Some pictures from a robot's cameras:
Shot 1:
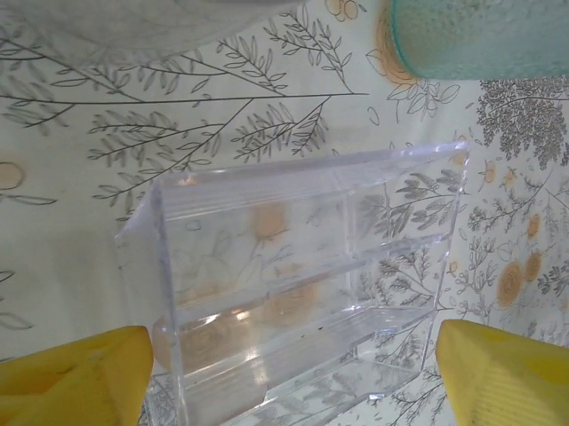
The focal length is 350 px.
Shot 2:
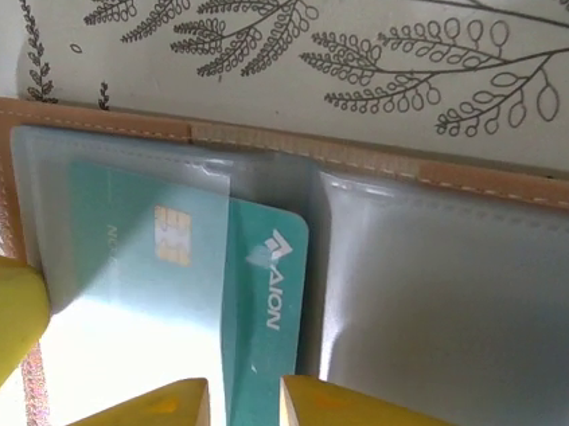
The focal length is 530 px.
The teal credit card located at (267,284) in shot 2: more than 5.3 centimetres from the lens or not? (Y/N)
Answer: Y
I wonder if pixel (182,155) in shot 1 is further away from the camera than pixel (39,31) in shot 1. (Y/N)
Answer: Y
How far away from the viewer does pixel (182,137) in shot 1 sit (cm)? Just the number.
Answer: 12.6
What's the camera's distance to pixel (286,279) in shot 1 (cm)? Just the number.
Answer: 15.9
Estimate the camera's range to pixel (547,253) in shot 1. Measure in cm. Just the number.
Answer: 31.8
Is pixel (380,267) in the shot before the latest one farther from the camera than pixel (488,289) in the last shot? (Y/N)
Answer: Y
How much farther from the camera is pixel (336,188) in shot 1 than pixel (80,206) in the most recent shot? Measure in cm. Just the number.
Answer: 5.8
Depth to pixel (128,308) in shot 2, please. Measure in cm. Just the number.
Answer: 11.3
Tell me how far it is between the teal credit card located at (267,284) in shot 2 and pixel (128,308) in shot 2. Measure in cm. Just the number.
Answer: 3.7
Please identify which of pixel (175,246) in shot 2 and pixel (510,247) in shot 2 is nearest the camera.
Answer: pixel (510,247) in shot 2
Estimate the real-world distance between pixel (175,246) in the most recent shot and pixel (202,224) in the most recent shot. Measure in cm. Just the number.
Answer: 0.9
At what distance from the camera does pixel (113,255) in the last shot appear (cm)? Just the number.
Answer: 10.9
